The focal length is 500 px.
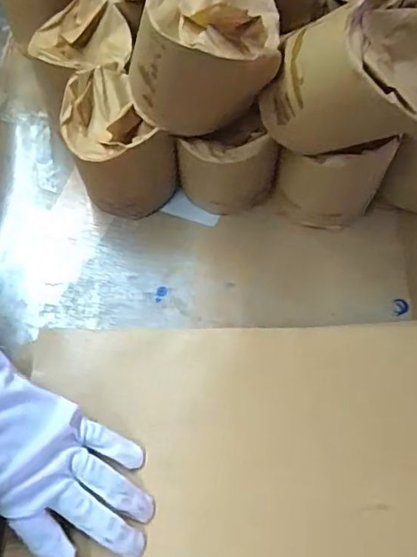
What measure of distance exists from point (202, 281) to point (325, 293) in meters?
0.12

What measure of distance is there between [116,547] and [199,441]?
9.9 cm

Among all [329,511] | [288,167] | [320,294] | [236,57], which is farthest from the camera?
[320,294]

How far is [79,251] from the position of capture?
51.5 cm

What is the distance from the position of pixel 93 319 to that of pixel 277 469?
0.703 ft

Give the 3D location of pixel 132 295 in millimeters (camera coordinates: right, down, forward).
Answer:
(-75, 16, 495)

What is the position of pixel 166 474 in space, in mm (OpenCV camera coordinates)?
(-34, 156, 407)

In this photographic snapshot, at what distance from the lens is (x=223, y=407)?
0.43 metres

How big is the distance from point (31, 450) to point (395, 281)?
36.0 centimetres

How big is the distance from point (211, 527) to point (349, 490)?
0.360 feet

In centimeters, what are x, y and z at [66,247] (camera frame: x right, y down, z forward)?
(-14.8, -3.3, 51.8)

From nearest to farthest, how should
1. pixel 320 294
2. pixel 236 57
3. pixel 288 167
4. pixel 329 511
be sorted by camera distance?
pixel 236 57 → pixel 329 511 → pixel 288 167 → pixel 320 294

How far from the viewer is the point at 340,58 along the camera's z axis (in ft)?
1.13

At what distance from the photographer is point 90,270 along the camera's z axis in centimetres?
50.5

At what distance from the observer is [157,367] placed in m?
0.44

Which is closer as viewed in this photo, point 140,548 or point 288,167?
point 140,548

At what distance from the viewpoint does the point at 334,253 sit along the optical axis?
20.50 inches

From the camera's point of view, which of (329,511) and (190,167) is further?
(190,167)

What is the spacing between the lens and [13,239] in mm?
520

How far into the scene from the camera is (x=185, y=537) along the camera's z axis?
385 mm

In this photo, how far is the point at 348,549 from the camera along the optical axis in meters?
0.38

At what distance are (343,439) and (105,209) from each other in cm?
32.3
